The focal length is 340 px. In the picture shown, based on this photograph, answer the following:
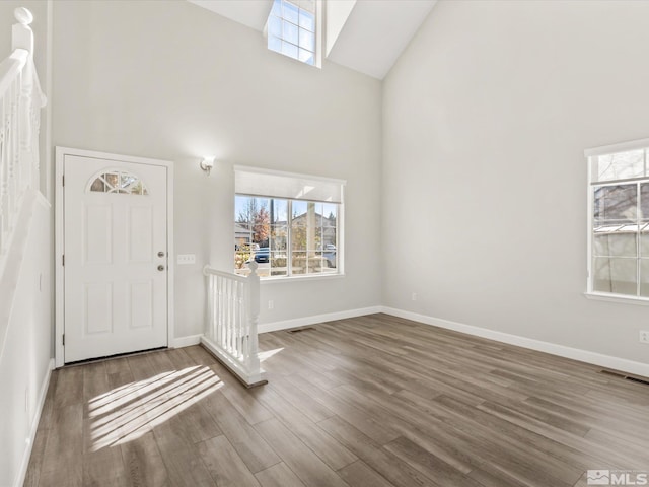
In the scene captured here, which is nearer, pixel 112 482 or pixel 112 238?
pixel 112 482

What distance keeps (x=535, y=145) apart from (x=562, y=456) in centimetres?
328

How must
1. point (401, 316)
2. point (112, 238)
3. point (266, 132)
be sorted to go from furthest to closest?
point (401, 316), point (266, 132), point (112, 238)

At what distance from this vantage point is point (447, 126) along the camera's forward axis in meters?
4.93

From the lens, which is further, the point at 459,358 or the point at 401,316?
the point at 401,316

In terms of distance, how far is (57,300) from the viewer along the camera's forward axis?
134 inches

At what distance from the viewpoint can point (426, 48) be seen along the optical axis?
5238 millimetres

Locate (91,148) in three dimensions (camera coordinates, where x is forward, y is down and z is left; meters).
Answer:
(3.57, -1.00, 2.46)

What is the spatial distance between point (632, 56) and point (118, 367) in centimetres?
591

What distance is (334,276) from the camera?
5430 millimetres

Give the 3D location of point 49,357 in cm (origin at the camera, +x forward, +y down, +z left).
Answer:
(321, 109, 262)

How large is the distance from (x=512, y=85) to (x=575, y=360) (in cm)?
327

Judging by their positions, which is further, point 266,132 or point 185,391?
point 266,132

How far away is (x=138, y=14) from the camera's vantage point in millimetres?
3807

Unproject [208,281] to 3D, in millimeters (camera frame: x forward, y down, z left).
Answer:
(4234, 477, 1456)

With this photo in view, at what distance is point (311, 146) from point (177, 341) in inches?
130

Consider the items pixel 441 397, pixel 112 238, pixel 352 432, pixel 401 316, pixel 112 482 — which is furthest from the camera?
pixel 401 316

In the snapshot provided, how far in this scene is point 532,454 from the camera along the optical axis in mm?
2031

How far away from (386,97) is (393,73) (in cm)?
39

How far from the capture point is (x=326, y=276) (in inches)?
210

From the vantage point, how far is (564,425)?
2.34 m

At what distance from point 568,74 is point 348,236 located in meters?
3.45

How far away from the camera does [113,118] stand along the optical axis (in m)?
3.69
